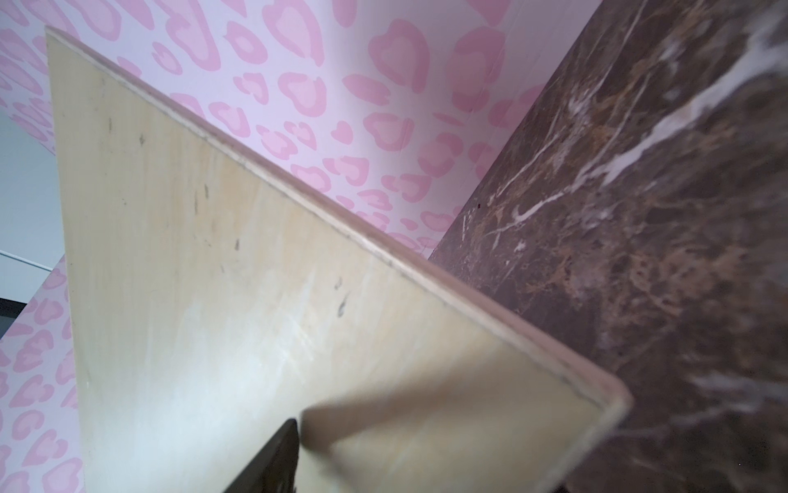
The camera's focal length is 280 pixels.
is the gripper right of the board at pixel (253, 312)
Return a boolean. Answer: true
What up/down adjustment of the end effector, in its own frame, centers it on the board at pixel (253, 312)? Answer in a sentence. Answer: Shift 2.6 centimetres up to line up.
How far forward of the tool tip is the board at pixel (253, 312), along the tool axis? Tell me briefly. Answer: Approximately 1.4 centimetres.
